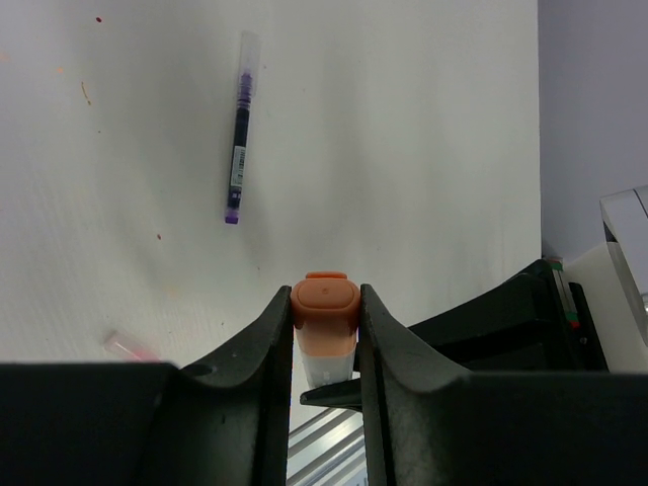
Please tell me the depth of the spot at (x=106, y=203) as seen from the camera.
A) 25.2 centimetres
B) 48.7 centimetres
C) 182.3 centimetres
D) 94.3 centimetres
A)
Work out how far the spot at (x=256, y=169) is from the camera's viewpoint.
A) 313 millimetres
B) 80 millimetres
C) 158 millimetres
A)
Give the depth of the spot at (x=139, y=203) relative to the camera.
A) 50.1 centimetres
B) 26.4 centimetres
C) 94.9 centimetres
B)
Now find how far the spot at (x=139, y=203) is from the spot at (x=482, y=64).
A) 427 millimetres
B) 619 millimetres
A)
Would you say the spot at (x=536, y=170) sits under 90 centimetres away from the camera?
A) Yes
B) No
A)
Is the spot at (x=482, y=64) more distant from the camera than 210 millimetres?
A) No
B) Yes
B)
